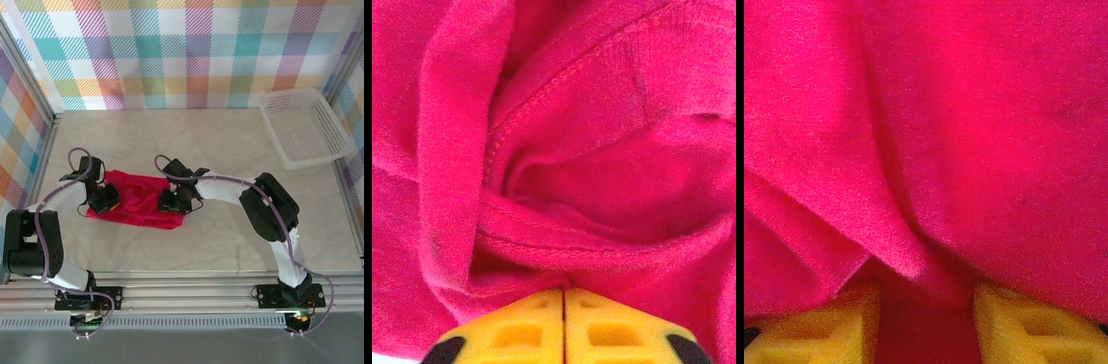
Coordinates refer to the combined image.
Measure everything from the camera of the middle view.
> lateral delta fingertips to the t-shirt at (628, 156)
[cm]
1.9 cm to the right
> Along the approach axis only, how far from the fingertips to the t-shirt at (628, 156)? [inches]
0.7 in
